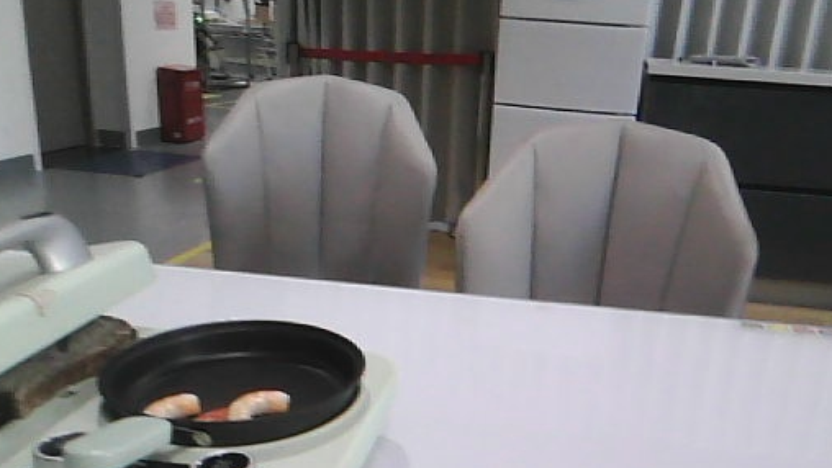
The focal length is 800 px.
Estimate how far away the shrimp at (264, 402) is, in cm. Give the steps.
Actual size ≈ 3.7 cm
Opposite edges: (228, 410), (288, 397)
Size in the image = √((288 - 228)² + (410 - 397)²) = 61 px
Distance from the camera = focal length · actual size / size in the image = 800 · 3.7 / 61 = 48.5 cm
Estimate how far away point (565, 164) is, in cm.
136.8
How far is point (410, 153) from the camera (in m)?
1.738
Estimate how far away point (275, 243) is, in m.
1.819
